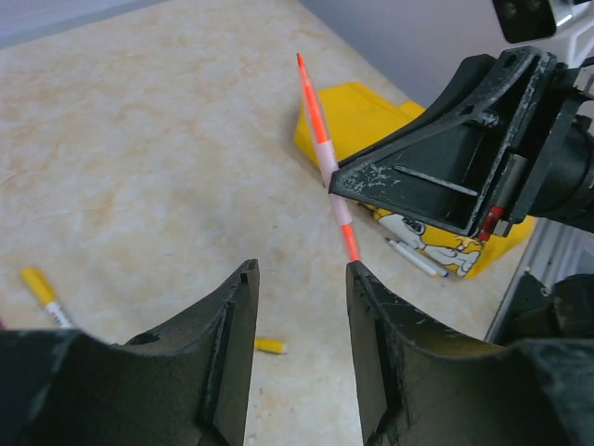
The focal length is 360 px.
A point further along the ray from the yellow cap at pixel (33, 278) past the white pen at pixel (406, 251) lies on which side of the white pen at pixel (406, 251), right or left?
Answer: right
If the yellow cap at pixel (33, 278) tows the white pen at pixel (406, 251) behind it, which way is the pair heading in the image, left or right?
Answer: left
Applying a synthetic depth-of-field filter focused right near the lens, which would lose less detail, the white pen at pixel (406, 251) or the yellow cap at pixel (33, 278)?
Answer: the yellow cap
